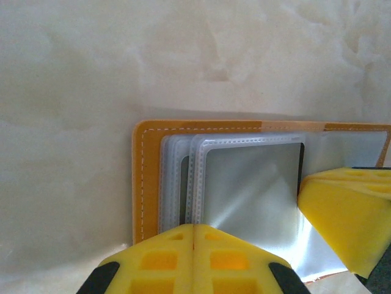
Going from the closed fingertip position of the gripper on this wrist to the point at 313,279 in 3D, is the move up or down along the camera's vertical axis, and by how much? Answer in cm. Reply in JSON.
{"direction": "down", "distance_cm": 4.7}

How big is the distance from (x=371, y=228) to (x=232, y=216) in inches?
2.04

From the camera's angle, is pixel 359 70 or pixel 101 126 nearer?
pixel 101 126

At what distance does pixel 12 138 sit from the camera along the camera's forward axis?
0.238 ft

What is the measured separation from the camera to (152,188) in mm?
90

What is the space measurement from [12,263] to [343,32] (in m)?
0.176

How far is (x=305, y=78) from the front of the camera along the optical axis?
0.119 metres

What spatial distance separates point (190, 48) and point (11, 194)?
0.258 feet

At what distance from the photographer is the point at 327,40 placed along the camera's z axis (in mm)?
120

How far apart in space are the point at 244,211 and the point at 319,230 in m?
0.035

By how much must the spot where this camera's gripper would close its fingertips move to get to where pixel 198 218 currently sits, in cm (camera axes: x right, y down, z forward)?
(0.2, -0.7, -0.1)

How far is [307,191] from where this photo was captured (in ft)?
0.372

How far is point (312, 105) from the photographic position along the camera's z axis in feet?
0.412

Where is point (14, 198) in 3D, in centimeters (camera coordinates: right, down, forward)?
(-5.7, 1.6, 7.6)

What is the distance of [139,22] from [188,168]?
0.176 ft

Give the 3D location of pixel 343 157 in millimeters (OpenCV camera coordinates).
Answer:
(87, 5, 135)

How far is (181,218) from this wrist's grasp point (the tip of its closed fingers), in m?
0.009

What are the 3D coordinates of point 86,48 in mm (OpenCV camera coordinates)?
(-33, -32, 76)

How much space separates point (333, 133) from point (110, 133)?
0.114m

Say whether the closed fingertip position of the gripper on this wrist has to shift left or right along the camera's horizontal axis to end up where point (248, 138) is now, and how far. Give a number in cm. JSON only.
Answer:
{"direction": "right", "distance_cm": 2.3}

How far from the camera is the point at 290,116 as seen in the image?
120mm

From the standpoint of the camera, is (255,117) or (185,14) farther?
(255,117)

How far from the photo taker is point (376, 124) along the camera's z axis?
5.99 inches

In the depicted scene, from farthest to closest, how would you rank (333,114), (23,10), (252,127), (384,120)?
(384,120) → (333,114) → (252,127) → (23,10)

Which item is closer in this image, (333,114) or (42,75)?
(42,75)

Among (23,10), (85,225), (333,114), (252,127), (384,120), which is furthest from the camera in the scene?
(384,120)

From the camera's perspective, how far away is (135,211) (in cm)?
9.0
